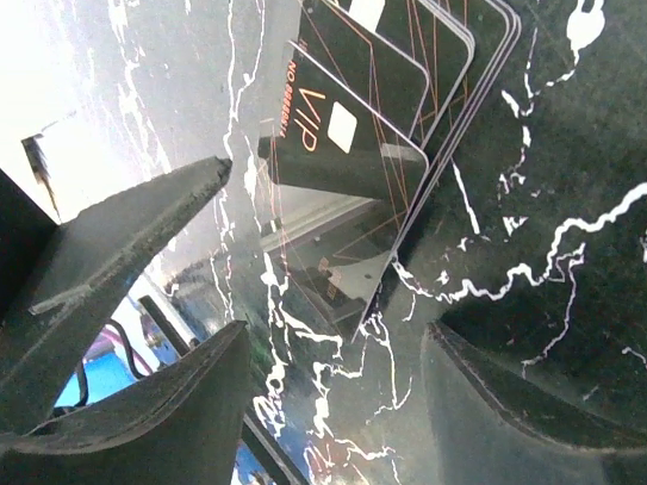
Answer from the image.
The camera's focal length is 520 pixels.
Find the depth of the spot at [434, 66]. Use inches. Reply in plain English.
In this image, the depth of the spot at [434, 66] is roughly 4.3 in.
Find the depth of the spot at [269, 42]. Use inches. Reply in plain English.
In this image, the depth of the spot at [269, 42] is roughly 6.1 in.
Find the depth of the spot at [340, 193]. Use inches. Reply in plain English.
In this image, the depth of the spot at [340, 193] is roughly 6.1 in.
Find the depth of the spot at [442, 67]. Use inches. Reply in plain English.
In this image, the depth of the spot at [442, 67] is roughly 4.2 in.
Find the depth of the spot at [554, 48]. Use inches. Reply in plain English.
In this image, the depth of the spot at [554, 48] is roughly 3.5 in.
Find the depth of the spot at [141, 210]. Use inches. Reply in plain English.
In this image, the depth of the spot at [141, 210] is roughly 7.0 in.
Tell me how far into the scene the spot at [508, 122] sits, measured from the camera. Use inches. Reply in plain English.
The estimated depth of the spot at [508, 122] from the camera is 4.1 in.
